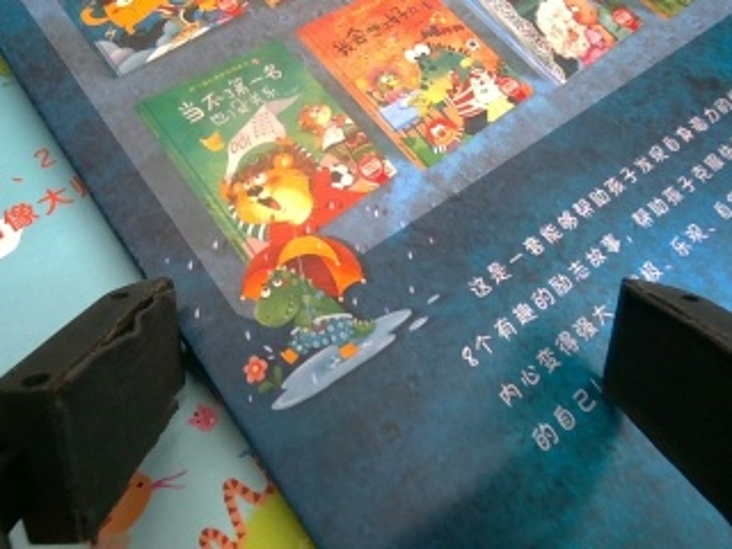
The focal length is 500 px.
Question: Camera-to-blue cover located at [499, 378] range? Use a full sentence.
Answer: The camera is separated from the blue cover located at [499, 378] by 0.091 m.

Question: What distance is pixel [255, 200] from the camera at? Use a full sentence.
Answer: The distance from the camera to pixel [255, 200] is 0.099 m.

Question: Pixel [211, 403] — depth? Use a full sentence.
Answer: The z-distance from the camera to pixel [211, 403] is 0.088 m.

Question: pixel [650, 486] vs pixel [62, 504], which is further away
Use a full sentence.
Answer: Between pixel [650, 486] and pixel [62, 504], the greater distance from the camera belongs to pixel [650, 486].

